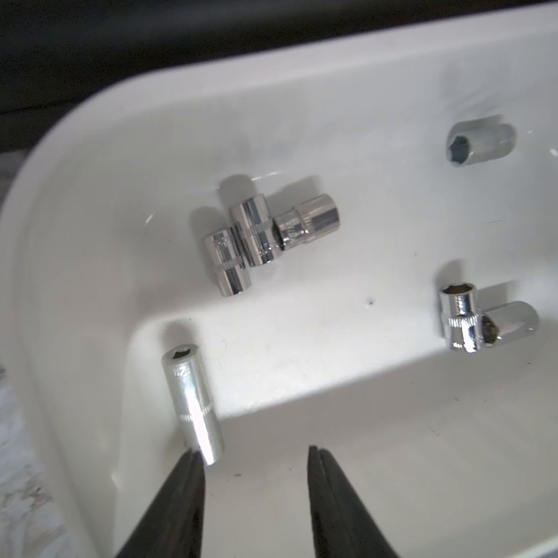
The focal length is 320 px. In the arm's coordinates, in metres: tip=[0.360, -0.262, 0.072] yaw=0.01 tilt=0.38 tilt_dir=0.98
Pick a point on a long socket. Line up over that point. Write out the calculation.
Long socket: at (192, 404)
Going straight down, the gripper lands at: (232, 381)
Error right in the image ≈ -0.018 m
Error up in the image ≈ -0.005 m
Image right, in the arm's axes = (cos(yaw), sin(yaw)) = (cos(0.01), sin(0.01)) = (1.000, 0.010)
Image up, in the arm's axes = (-sin(yaw), cos(yaw)) = (-0.010, 1.000)
Move = error right × image right + error up × image up = -0.018 × (1.000, 0.010) + (-0.005) × (-0.010, 1.000) = (-0.018, -0.005) m
New position = tip + move = (0.360, -0.262) + (-0.018, -0.005) = (0.342, -0.267) m
Length of the move = √((-0.018)² + (-0.005)²) = 0.019 m
Lined up before the move (within 0.02 m)? 0.019 < 0.02, so yes
